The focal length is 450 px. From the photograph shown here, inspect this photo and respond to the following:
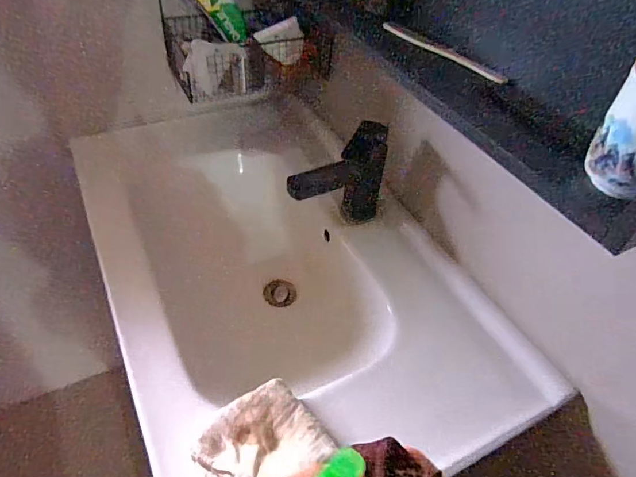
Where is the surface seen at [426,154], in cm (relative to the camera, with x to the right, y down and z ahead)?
(16.6, -12.9, 68.5)

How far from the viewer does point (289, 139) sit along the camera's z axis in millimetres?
901

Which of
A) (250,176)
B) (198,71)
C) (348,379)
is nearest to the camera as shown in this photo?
(348,379)

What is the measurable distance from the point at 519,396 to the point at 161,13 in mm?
839

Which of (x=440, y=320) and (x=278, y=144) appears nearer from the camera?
(x=440, y=320)

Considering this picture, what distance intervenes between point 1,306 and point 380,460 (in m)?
1.110

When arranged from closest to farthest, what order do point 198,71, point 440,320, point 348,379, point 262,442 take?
point 262,442 → point 348,379 → point 440,320 → point 198,71

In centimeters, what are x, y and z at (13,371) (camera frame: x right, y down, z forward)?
(-74.4, 32.5, 109.1)

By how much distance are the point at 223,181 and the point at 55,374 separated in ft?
2.323

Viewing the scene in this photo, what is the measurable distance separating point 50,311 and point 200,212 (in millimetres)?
551

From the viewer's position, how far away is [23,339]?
1099mm

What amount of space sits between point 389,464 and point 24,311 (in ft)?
3.673

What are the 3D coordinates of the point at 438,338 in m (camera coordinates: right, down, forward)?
(0.166, 0.137, 0.613)

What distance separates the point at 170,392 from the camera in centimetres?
52.8

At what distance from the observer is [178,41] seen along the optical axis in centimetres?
83.3

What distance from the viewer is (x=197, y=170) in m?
0.907

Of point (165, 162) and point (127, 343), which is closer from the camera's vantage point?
point (127, 343)

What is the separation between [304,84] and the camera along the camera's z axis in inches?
33.95

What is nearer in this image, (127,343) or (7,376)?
(127,343)

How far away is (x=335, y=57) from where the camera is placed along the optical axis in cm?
82.2

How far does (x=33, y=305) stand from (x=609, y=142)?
1.227 metres

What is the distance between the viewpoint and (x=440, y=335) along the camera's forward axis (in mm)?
615

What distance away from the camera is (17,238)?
105.1 centimetres
